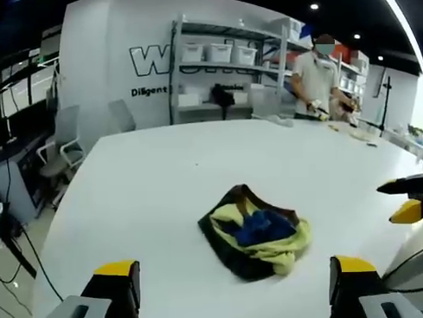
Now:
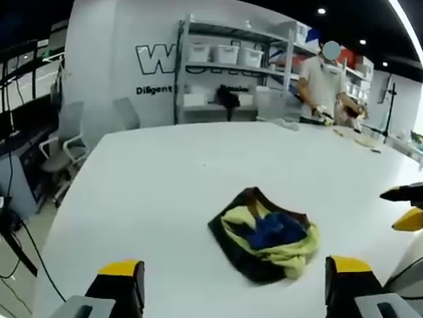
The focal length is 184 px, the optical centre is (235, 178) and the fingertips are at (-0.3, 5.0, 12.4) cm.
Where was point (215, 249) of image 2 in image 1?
[205, 247]
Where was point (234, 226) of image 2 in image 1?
[223, 224]
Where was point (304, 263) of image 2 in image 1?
[294, 260]
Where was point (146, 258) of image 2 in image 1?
[141, 258]
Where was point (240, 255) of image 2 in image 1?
[228, 252]
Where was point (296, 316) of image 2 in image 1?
[285, 314]
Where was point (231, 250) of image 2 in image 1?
[220, 248]
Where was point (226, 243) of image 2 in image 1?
[215, 241]
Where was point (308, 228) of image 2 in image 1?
[297, 224]
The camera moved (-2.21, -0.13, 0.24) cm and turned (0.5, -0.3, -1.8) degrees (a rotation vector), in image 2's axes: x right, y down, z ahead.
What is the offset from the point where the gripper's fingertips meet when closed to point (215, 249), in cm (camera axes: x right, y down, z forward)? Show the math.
Match in image 1: (205, 247)
Lens distortion: too large to triangulate
Depth by eye: about 32.2 cm
Right of the camera: about -3.6 cm
Down from the camera: about 13.1 cm
From the fingertips = (right, down, depth) - fingertips = (-3.6, 13.1, 32.2) - (-0.3, 5.0, 12.4) = (-3.3, 8.1, 19.8) cm
Is that point where the fingertips would close? no
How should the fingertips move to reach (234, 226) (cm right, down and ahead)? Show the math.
Match in image 1: (223, 224)
Lens distortion: small
Without the rotation = (223, 224) rotated by (-0.5, 0.3, 1.8) degrees = (222, 225)
Shift in x = 222 - 234 = -12 px
Pixels from centre = 222 - 235 = -13 px
Depth = (focal length * move right - pixels from centre * move ahead) / shift = (184 * (-2.21) - (-13) * 0.24) / (-12) = (-406.64 - (-3.12)) / (-12) = -403.52 / (-12) = 33.6 cm
Right of the camera: about -0.1 cm
Down from the camera: about 9.1 cm
From the fingertips = (right, down, depth) - fingertips = (-0.1, 9.1, 33.6) - (-0.3, 5.0, 12.4) = (0.2, 4.1, 21.2) cm
Is that point where the fingertips would close? no
